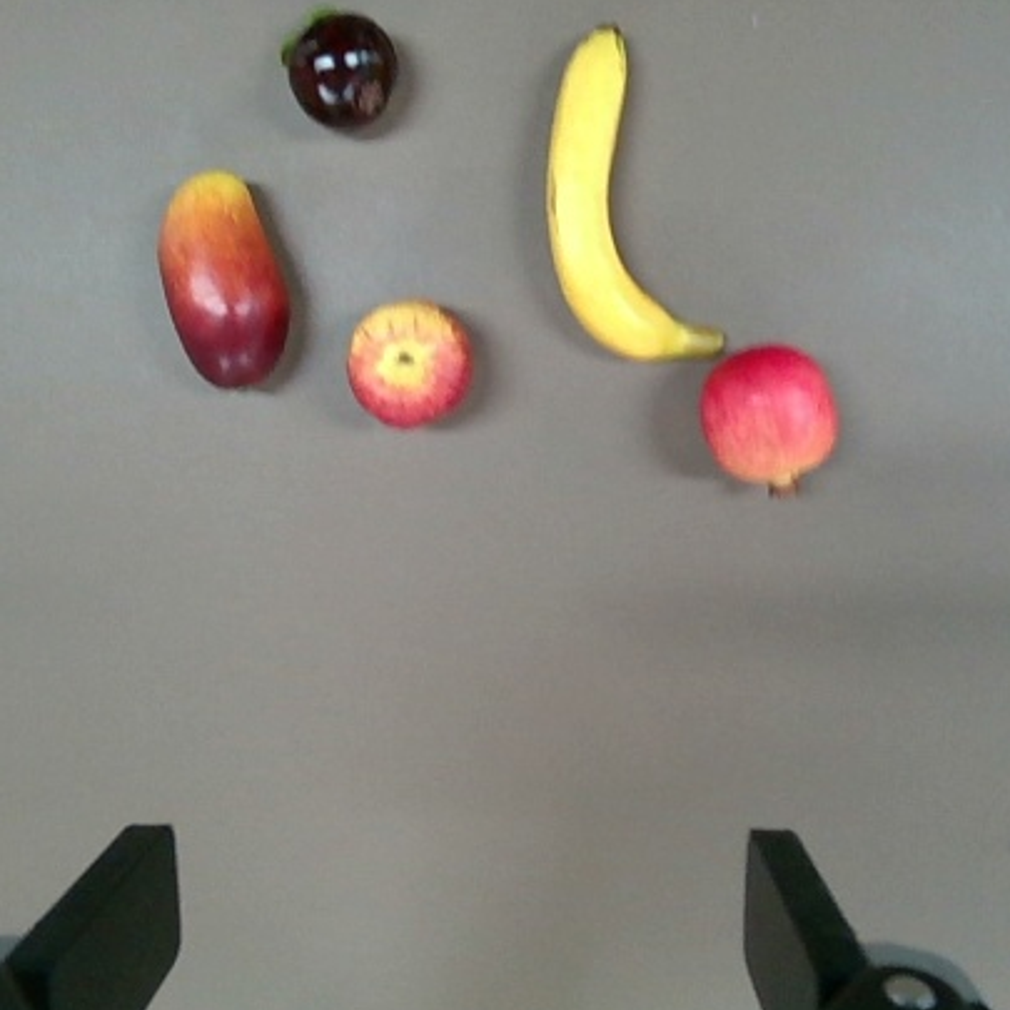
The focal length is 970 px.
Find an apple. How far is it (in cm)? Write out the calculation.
Position in the image: (410, 365)
Edge pixels: (347, 364), (472, 364)
Size in pixels = 472 - 347 = 125 px
True size ≈ 6.8 cm
Depth = focal length * true size / size in pixels = 970 * 6.8 / 125 = 52.8 cm
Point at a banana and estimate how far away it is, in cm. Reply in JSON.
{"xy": [587, 205], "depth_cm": 53.7}
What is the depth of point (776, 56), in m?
0.555
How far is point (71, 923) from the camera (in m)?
0.119
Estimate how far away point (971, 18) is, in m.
0.549
